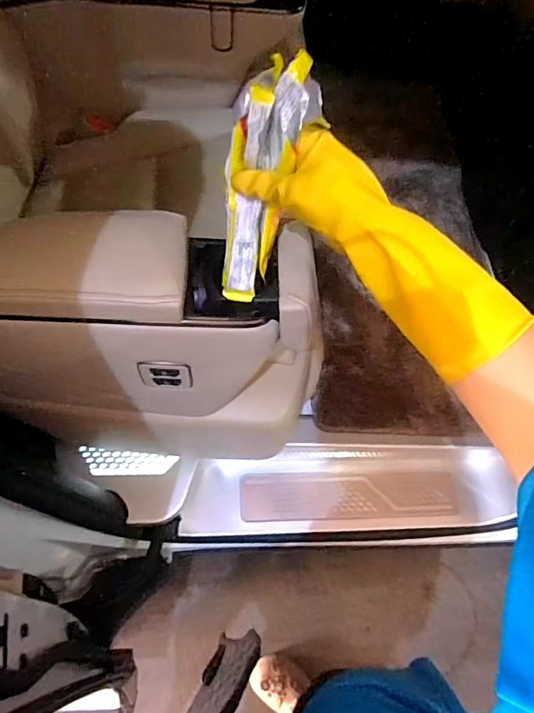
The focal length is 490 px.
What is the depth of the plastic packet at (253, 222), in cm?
40.8
